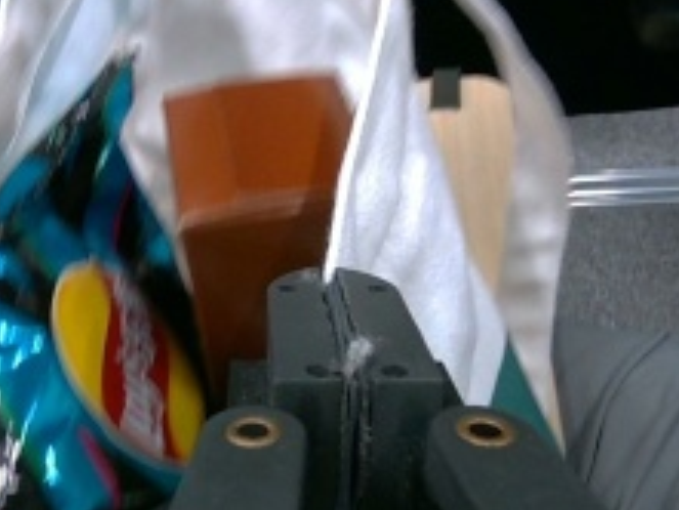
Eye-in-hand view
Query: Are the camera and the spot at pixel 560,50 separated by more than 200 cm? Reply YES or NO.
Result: NO
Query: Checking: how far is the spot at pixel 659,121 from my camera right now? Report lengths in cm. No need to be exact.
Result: 126 cm
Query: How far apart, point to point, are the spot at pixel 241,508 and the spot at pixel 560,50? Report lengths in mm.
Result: 1087 mm
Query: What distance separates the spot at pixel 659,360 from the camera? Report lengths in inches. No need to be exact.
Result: 15 in
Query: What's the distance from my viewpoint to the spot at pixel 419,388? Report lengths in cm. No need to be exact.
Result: 8 cm
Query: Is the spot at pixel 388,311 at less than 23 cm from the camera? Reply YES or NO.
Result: YES
